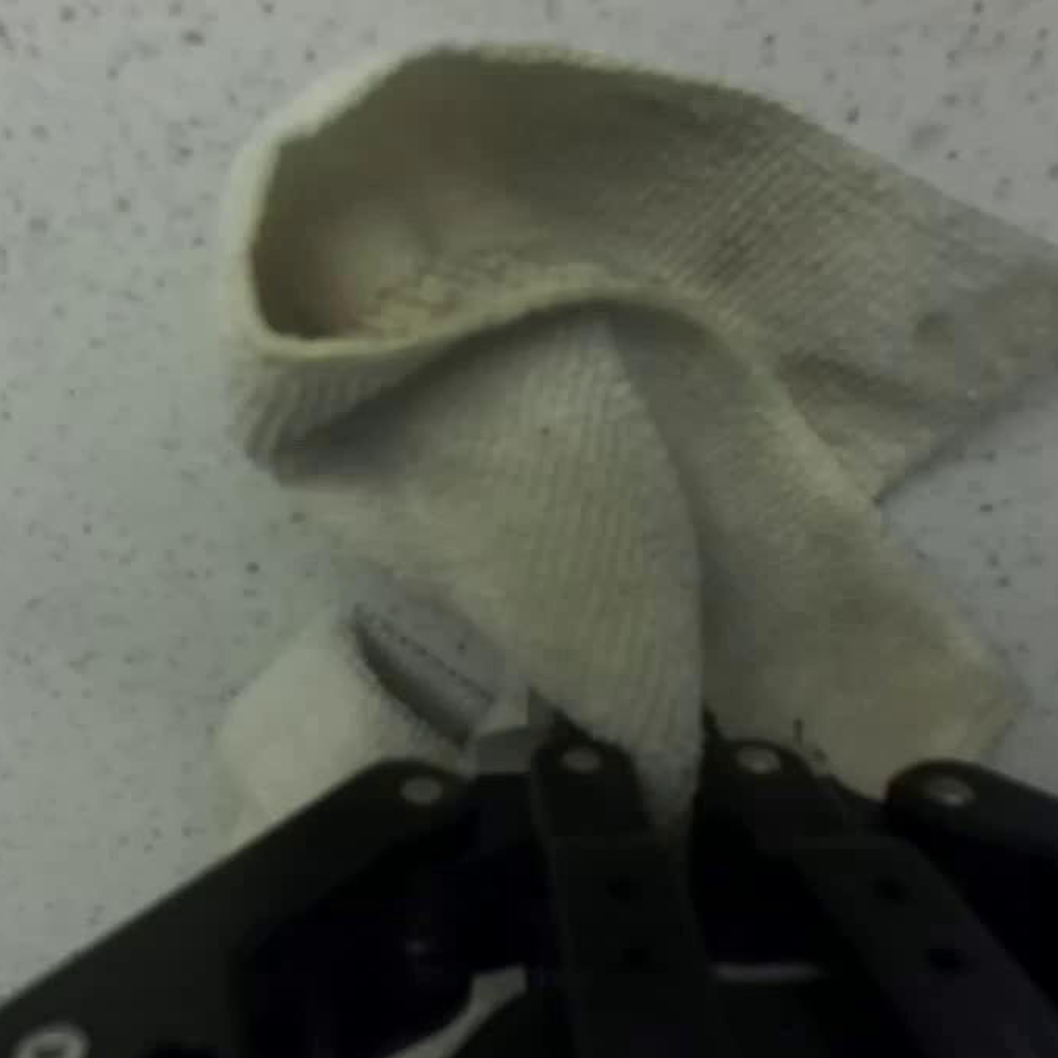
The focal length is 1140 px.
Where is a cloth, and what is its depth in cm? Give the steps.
Pixel: (620, 325)
Edge pixels: (553, 706), (719, 86)
Size in the image = √((719 − 553)² + (706 − 86)²) = 642 px
True size ≈ 7.8 cm
Distance = focal length × true size / size in the image = 1140 × 7.8 / 642 = 13.9 cm
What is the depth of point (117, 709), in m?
0.20
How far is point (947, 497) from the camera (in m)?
0.17
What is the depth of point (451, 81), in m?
0.14
